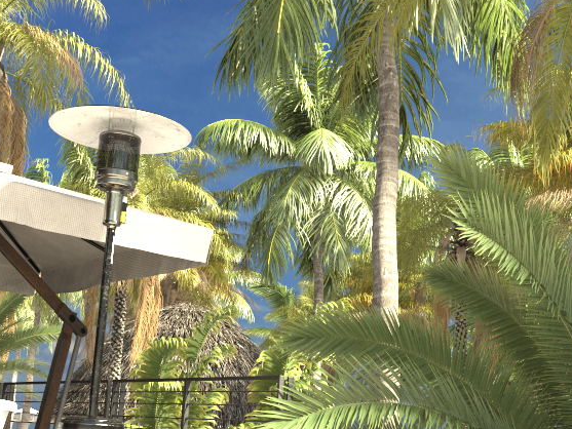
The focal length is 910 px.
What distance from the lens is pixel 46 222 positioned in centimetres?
472

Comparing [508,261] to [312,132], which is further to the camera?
[312,132]

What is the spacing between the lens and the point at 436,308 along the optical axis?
69.0 ft

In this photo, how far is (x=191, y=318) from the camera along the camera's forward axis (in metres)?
24.8

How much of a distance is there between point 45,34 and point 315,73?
1411cm

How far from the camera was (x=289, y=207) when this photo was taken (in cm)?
2820

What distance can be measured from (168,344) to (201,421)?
82.0 inches

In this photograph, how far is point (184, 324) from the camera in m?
24.1

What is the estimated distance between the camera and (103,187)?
443 cm

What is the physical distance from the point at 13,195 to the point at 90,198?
663 mm

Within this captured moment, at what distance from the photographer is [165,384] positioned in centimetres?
1299

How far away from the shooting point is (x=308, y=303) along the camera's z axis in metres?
40.1

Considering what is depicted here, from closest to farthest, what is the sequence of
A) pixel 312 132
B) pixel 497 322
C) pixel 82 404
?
pixel 497 322
pixel 82 404
pixel 312 132

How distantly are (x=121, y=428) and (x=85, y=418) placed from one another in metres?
0.18

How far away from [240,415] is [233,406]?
320mm

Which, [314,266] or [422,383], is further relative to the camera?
[314,266]

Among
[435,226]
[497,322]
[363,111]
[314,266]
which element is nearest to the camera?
[497,322]

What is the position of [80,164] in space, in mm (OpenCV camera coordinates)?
(-9221, -2220, 41075)

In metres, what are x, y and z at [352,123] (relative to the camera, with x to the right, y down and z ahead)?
(2.23, -3.02, 30.63)

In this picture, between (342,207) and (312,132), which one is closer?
(312,132)

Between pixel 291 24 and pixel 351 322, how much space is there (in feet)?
25.4

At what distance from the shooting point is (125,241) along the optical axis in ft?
16.4

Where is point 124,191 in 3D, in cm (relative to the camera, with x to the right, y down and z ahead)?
(-79, -11, 446)
